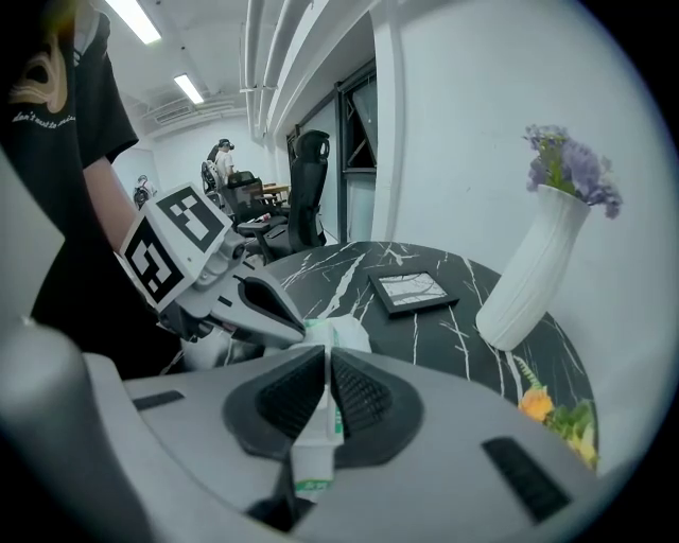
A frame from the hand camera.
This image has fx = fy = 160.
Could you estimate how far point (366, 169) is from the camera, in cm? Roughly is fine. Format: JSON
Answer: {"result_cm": 115}
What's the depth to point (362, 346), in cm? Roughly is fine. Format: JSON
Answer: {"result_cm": 17}
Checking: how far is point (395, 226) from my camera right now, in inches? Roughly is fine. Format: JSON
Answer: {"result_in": 28}
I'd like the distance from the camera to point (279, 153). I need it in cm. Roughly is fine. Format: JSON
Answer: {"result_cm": 311}
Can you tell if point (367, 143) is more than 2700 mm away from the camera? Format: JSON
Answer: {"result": false}
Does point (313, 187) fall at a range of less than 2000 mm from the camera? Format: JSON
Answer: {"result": true}
